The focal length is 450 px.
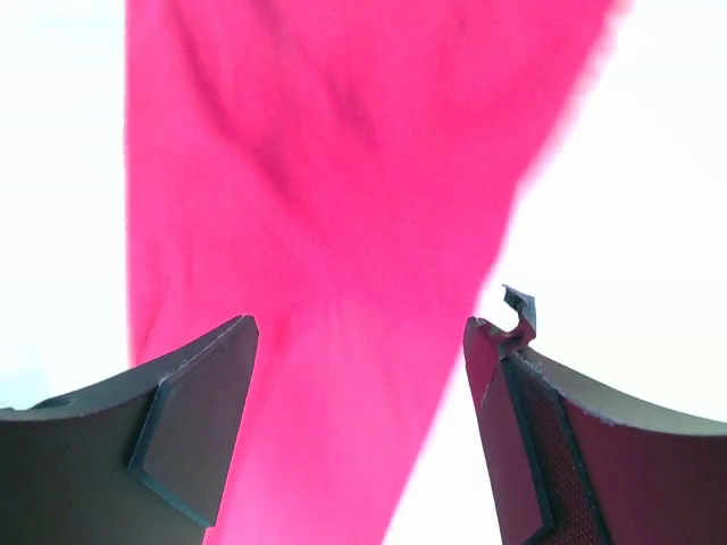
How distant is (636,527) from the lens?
2.39 inches

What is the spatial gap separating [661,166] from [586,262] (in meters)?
0.064

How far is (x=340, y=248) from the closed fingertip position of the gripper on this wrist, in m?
0.115

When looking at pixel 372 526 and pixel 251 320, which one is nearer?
pixel 251 320

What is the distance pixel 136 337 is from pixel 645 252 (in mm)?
316

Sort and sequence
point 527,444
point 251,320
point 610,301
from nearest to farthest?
1. point 527,444
2. point 251,320
3. point 610,301

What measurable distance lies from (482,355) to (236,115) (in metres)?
0.185

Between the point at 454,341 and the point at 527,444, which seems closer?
the point at 527,444

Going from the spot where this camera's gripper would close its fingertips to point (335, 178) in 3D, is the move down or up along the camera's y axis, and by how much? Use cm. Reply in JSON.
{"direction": "up", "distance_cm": 7.0}

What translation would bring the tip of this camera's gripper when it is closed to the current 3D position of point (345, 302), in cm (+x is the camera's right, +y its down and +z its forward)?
(-0.9, 0.1, 12.1)

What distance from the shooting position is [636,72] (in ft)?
0.737

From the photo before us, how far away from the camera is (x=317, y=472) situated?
1.032ft

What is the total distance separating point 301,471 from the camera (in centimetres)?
31.5

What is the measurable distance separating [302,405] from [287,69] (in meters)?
0.206

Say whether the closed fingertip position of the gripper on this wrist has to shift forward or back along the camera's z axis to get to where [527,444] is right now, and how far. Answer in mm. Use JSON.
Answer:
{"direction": "back", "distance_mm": 56}

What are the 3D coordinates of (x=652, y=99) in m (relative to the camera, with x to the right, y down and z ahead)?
(0.149, -0.090, 0.228)

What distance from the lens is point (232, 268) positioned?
10.60 inches

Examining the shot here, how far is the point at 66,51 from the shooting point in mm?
235

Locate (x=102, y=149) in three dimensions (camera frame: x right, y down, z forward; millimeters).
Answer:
(-149, -70, 250)

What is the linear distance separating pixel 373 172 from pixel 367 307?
81mm

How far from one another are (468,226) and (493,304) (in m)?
0.052

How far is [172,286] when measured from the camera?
0.273 m

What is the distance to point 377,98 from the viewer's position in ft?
0.773

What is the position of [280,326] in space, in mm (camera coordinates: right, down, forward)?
(-53, 34, 278)

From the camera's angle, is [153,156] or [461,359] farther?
[461,359]

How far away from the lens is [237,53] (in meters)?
0.232

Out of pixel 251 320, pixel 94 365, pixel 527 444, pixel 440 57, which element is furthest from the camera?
pixel 94 365
